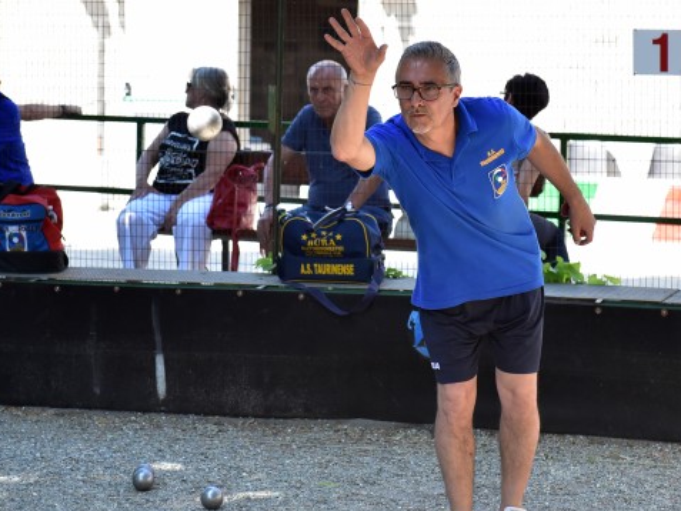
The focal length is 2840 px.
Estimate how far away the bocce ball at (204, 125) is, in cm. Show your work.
Opposite edges: (186, 123), (222, 123)
Actual span ≈ 21.7 cm
Span in pixels = 222 − 186 = 36 px
Distance = focal length × actual span ÷ span in pixels = 2840 × 21.7 ÷ 36 = 1711.9 cm
